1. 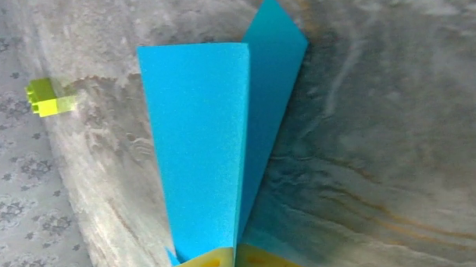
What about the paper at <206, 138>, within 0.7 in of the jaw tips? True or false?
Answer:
False.
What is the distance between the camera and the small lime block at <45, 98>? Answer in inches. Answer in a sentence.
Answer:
The range from the camera to the small lime block at <45, 98> is 13.6 in.
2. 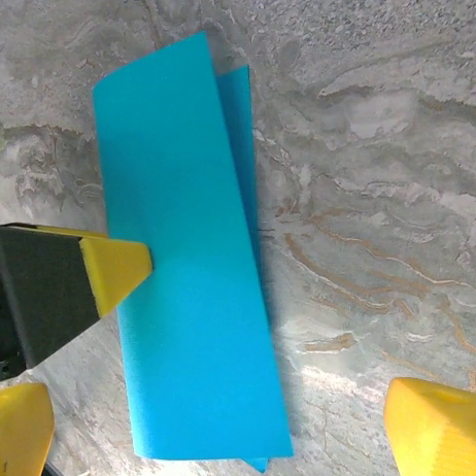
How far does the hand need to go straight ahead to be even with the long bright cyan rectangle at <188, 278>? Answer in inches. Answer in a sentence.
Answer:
The remaining forward travel before the fingers are even with the long bright cyan rectangle at <188, 278> is 4.2 in.
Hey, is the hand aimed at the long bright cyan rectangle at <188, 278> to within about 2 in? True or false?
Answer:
True.
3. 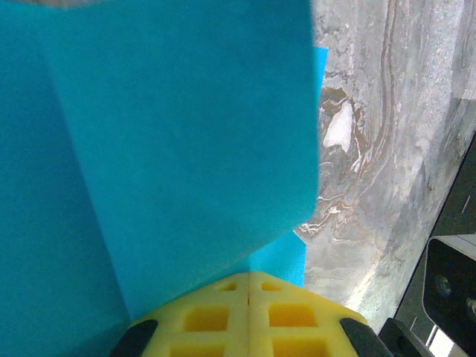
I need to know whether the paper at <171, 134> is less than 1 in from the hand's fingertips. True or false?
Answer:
False.
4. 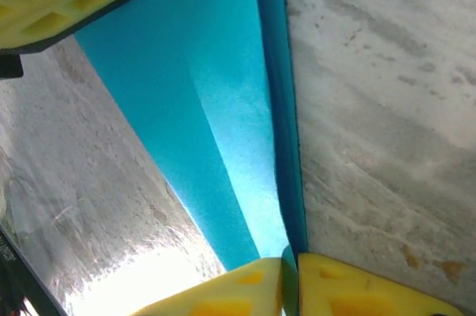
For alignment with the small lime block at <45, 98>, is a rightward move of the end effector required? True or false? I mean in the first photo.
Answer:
False.
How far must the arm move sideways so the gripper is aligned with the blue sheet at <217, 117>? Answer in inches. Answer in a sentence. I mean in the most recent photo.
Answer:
To be in line with the blue sheet at <217, 117>, the fingertips should slide 0.7 in left.
